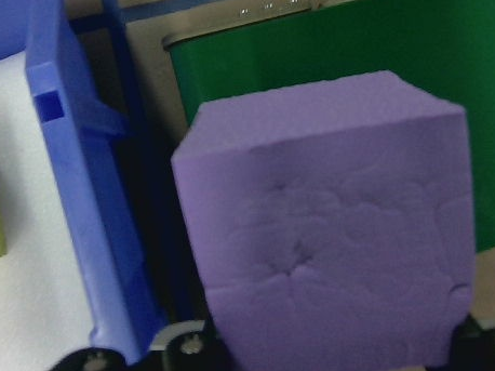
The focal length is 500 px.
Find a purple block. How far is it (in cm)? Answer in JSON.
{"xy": [326, 190], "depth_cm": 10.4}
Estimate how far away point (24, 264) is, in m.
0.27
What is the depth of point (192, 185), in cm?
10.3
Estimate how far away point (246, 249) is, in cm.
10.6
